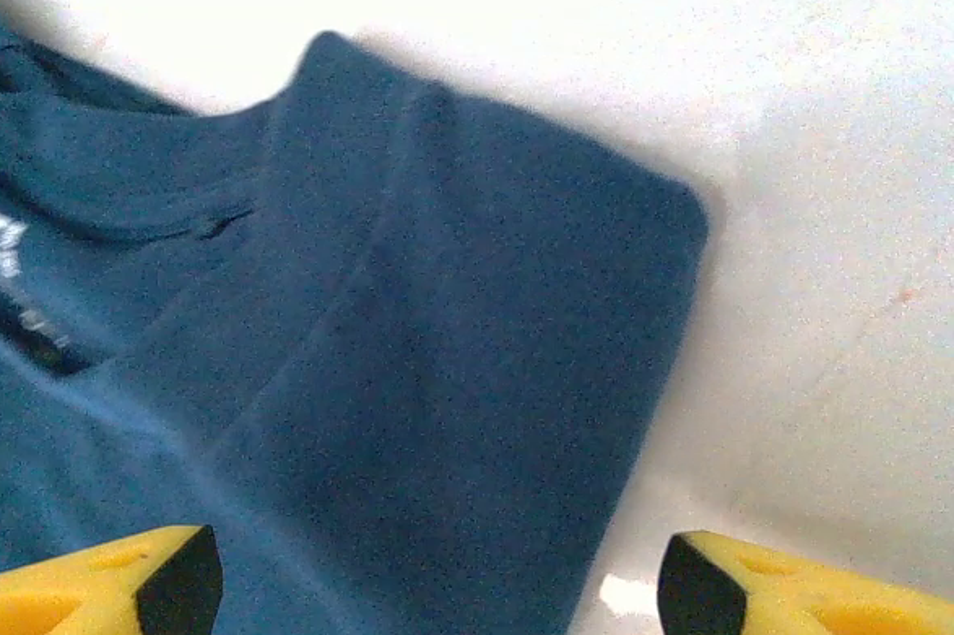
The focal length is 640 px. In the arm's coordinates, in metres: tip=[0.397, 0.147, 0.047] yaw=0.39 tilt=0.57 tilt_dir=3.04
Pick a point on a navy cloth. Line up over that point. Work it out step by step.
Navy cloth: at (353, 322)
Going straight down, the gripper lands at: (480, 520)
Error right in the image ≈ -0.023 m
Error up in the image ≈ 0.032 m
Image right, in the arm's axes = (cos(yaw), sin(yaw)) = (cos(0.39), sin(0.39)) = (0.925, 0.380)
Image up, in the arm's axes = (-sin(yaw), cos(yaw)) = (-0.380, 0.925)
Move = error right * image right + error up * image up = -0.023 * (0.925, 0.380) + 0.032 * (-0.380, 0.925) = (-0.033, 0.021) m
Goal = tip + move = (0.397, 0.147) + (-0.033, 0.021) = (0.364, 0.168) m
Distance to move = sqrt((-0.033)^2 + 0.021^2) = 0.039 m
Lined up already (within 0.02 m)? 0.039 >= 0.02, so no
